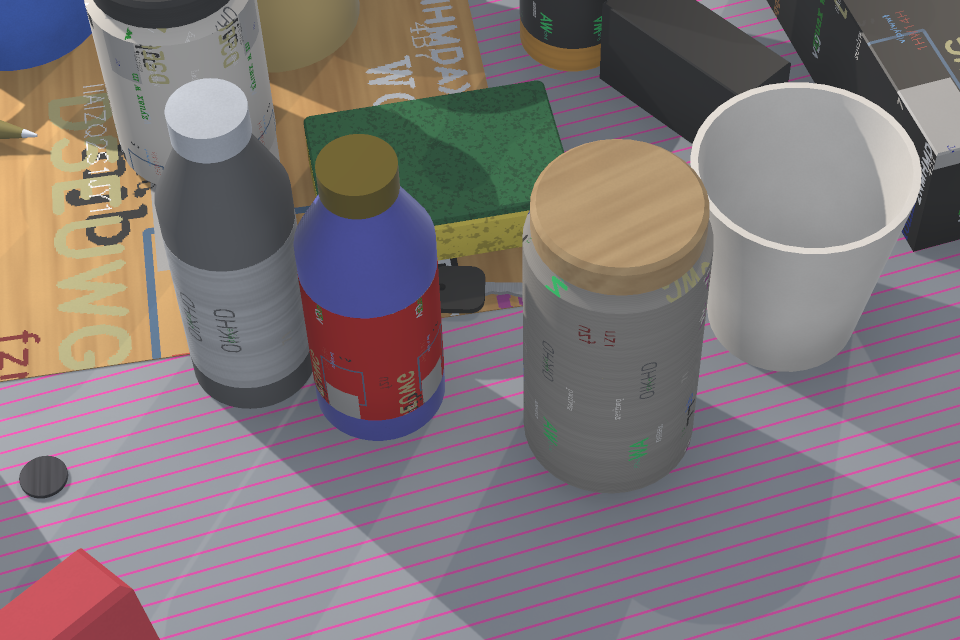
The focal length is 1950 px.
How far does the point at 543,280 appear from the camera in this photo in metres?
0.689

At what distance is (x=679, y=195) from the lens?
686 millimetres

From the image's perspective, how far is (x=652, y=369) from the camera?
27.97 inches

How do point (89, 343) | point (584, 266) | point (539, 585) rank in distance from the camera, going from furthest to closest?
1. point (89, 343)
2. point (539, 585)
3. point (584, 266)

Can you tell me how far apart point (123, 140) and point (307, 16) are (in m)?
0.105

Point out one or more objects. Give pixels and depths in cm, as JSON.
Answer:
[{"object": "bottle", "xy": [231, 249], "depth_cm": 72.6}]

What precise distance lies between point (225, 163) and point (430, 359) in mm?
122

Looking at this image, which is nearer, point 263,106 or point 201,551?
point 201,551

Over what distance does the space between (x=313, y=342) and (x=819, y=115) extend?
225mm

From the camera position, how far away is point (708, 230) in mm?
700

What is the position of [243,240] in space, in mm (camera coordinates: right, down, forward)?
(-88, -30, 725)

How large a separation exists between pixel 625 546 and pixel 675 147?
0.698ft

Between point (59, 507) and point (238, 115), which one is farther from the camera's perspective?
point (59, 507)

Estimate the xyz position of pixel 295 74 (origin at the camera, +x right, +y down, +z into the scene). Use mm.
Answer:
(-88, -117, 925)

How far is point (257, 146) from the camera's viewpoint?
722 millimetres

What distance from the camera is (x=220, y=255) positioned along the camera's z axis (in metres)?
0.728

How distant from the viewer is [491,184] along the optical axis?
2.754ft

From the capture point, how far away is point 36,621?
48.8cm
